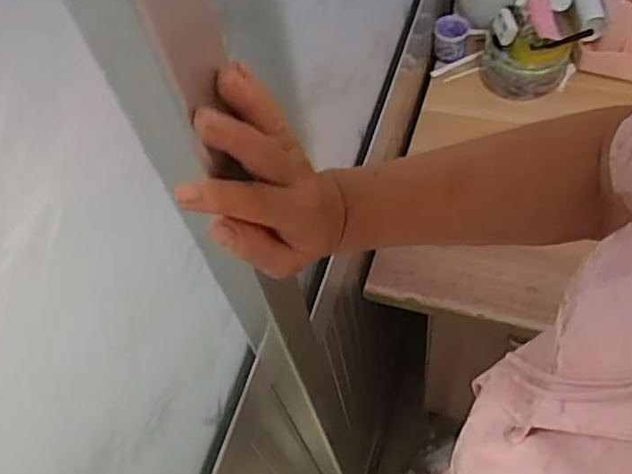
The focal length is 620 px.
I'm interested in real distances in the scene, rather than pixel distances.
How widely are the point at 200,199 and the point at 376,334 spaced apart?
1.11 metres

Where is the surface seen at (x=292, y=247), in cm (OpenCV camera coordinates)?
(-1.4, 0.6, 35.6)

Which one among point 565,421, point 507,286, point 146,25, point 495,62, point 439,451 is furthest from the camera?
point 439,451

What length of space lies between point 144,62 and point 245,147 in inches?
2.61

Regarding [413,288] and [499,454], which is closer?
[499,454]

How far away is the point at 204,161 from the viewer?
1.000 feet

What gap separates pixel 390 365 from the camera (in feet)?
4.59

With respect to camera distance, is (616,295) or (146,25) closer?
(146,25)

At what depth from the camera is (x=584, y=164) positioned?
41.5 centimetres

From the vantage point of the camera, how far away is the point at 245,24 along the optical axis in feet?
1.11

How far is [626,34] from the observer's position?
0.86 m

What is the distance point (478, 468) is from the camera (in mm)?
334

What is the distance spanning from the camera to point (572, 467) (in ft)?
0.95

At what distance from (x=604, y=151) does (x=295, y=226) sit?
0.22 meters

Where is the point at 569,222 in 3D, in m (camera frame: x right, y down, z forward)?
(0.176, -0.010, 0.428)

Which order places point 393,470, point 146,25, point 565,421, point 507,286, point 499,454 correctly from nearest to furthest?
1. point 146,25
2. point 565,421
3. point 499,454
4. point 507,286
5. point 393,470

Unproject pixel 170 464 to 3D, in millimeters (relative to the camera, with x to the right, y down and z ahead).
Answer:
(-104, 163, 438)

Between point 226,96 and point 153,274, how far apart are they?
136 millimetres

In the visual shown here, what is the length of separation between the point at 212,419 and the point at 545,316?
430mm

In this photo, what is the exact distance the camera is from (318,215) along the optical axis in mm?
355

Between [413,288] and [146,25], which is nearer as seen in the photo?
[146,25]

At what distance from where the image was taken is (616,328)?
298 mm

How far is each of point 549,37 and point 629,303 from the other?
67.5cm
